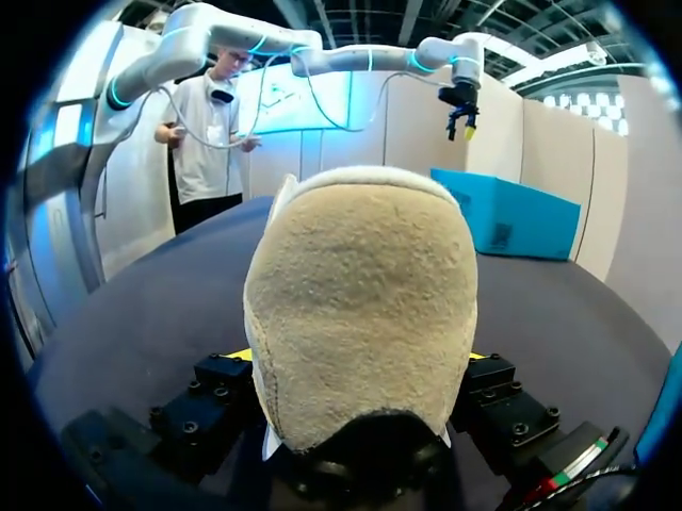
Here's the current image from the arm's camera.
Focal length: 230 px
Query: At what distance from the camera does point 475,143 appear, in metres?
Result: 1.348
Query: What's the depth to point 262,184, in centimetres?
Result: 176.6
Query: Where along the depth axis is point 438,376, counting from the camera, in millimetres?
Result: 55
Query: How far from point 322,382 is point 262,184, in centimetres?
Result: 202.1
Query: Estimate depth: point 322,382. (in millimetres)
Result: 52
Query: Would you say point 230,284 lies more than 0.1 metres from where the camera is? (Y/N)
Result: Y
